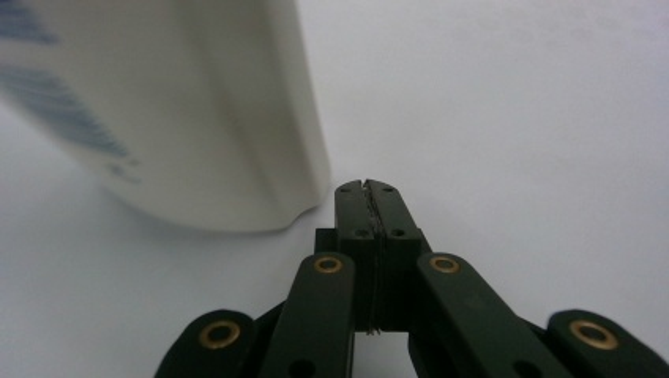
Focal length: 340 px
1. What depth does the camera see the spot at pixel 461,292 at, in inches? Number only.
2.4
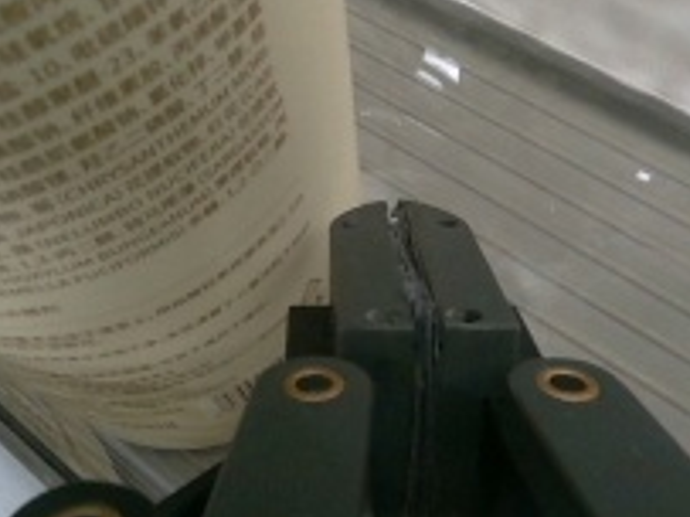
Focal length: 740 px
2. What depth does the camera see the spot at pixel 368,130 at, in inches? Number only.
7.6
